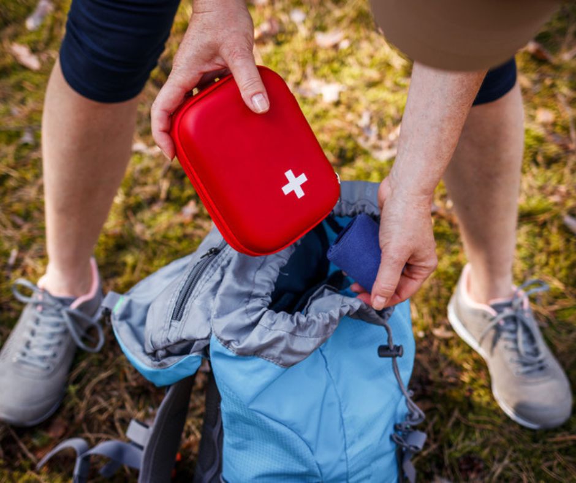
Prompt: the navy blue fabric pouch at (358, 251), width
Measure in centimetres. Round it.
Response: 7 centimetres

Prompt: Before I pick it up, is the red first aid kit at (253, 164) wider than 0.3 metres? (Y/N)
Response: N

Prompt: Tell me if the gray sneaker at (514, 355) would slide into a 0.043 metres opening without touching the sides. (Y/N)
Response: N

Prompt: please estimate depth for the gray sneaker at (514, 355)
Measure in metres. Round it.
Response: 1.00 metres

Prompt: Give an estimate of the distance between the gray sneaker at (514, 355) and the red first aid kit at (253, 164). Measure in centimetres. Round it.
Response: 48 centimetres

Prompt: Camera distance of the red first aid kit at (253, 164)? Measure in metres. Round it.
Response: 0.71 metres

